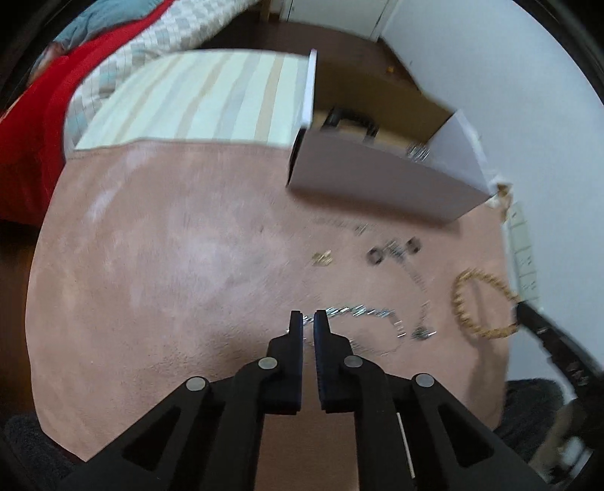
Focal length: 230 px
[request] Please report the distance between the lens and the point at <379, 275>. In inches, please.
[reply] 7.2 in or so.
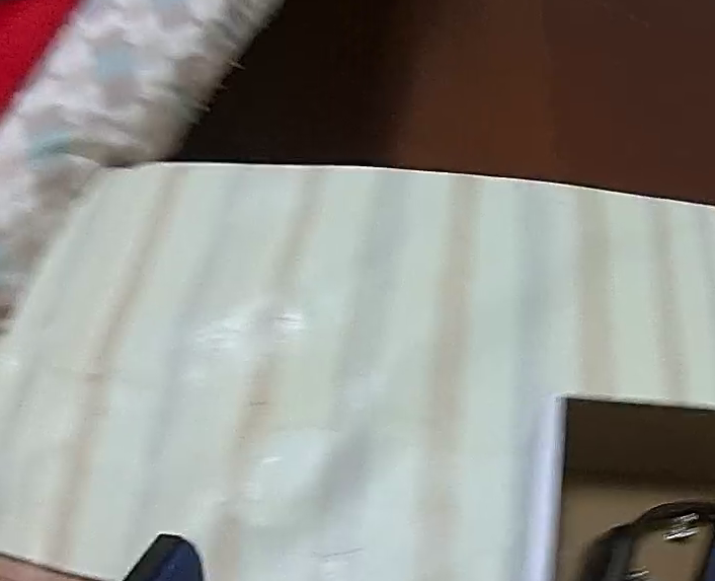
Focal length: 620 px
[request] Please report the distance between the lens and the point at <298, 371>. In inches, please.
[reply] 10.7 in or so.
